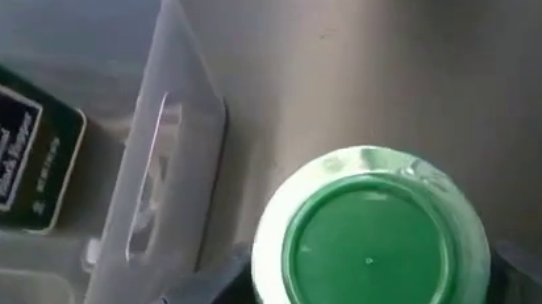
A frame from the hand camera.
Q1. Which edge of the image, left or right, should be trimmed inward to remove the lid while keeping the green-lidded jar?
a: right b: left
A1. b

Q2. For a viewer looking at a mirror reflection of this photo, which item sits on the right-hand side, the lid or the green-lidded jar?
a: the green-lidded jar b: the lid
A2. b

